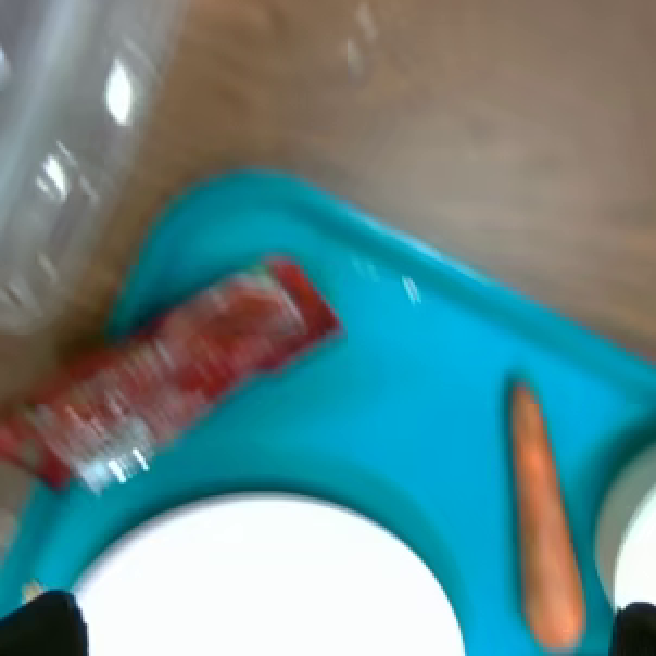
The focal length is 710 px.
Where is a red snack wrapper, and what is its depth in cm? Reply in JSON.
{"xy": [103, 413], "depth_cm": 27.8}
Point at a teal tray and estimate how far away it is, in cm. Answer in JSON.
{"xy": [370, 431], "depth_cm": 31.9}
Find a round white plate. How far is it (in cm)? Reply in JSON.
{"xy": [276, 637], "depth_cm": 32.9}
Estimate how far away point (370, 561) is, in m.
0.316
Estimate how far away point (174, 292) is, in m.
0.294
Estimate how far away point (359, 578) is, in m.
0.321
